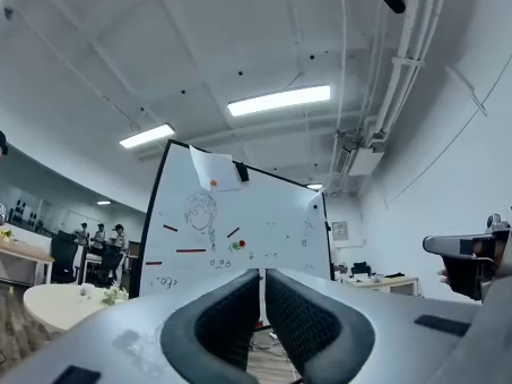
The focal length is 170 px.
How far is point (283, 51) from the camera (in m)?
1.96
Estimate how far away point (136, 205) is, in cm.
376.5
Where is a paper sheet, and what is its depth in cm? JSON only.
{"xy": [216, 169], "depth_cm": 87.7}
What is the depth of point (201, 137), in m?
3.38
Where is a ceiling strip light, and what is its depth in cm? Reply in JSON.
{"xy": [317, 93], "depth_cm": 168.0}
